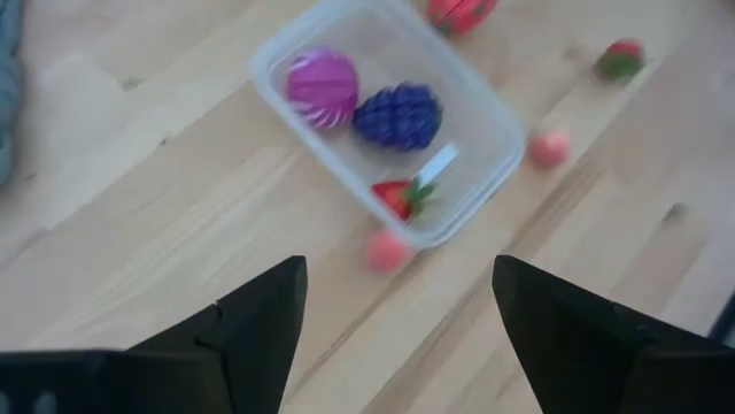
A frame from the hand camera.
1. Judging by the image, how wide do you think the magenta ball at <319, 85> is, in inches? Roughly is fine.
About 2 in
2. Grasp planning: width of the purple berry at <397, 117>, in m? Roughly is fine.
About 0.04 m
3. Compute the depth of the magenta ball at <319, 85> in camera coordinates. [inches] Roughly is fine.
About 10 in
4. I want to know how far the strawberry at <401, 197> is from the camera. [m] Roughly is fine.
About 0.26 m
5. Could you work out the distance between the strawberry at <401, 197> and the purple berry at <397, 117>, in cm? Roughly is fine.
About 5 cm
